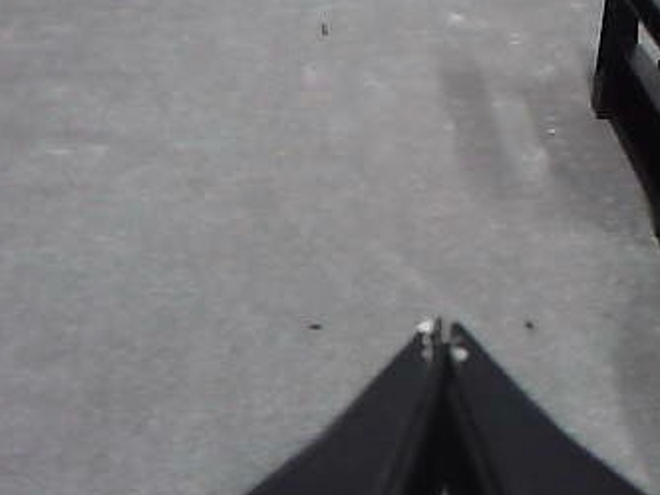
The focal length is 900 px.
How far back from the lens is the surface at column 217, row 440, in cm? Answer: 28.5 cm
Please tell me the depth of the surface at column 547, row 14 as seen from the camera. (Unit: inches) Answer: 20.8 in
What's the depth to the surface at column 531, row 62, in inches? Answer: 18.8 in
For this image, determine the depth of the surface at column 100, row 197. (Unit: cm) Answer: 39.2 cm
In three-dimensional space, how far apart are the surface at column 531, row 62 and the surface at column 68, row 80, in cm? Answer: 24.3 cm
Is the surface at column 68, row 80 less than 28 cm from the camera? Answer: nope
